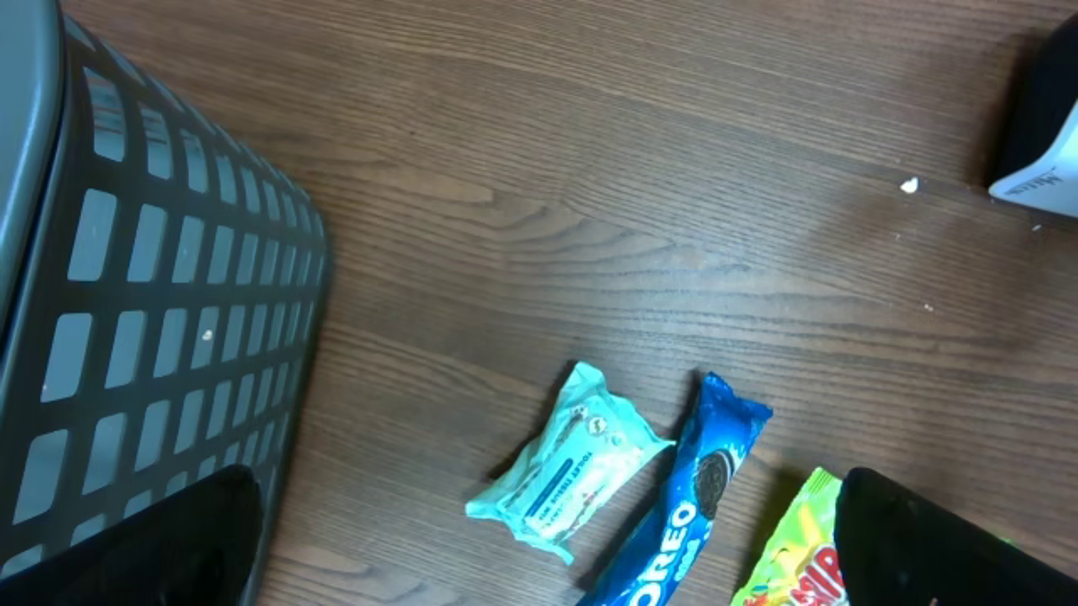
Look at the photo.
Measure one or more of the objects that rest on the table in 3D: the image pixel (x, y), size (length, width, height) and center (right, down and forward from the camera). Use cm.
- teal tissue packet: [593, 440], [12.2, 7.4, 4.2], [2.0, 10.9, 36.5] cm

